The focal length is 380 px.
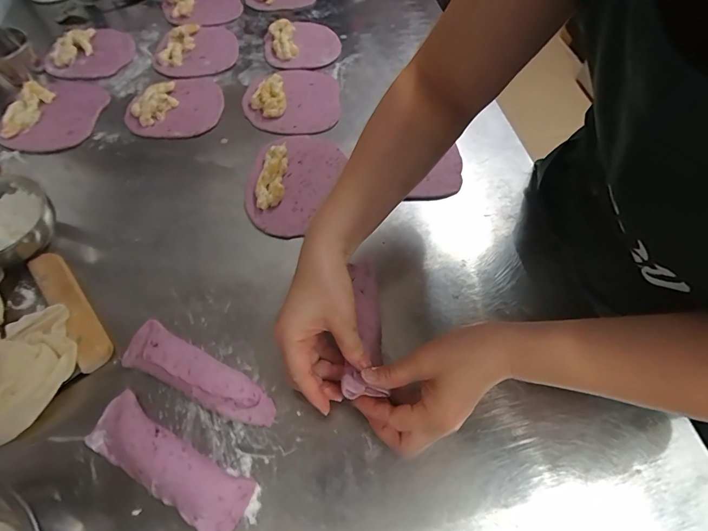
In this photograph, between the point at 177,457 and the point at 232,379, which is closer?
the point at 177,457

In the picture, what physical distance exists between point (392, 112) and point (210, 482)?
0.348 meters

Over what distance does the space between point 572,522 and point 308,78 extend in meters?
0.637

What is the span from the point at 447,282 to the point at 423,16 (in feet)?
1.877

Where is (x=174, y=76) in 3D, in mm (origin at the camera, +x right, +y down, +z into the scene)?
(-283, -299, 599)

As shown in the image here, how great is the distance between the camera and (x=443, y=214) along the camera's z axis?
485mm

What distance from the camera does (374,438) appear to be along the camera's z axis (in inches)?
13.67

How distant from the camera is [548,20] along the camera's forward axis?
294mm

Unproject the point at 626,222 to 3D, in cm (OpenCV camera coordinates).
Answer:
(19.6, -3.1, 27.3)

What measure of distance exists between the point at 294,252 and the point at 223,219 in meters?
0.102

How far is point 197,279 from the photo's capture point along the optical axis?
422 millimetres

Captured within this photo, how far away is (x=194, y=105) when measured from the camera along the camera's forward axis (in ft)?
1.831

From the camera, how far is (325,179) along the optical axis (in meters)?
0.496

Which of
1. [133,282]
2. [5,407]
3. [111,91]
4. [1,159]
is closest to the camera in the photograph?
[5,407]

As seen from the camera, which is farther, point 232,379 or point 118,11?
point 118,11

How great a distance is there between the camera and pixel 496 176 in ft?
1.683

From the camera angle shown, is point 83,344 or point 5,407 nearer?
point 5,407

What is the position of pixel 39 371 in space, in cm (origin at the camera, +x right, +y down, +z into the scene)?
(-27.1, 9.2, 32.8)

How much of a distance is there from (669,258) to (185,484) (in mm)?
384

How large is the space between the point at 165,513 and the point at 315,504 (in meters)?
0.120

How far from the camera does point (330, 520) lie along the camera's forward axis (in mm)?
310

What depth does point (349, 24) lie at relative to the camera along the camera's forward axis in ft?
2.307

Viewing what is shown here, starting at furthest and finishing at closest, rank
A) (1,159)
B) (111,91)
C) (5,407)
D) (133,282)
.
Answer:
(111,91) → (1,159) → (133,282) → (5,407)
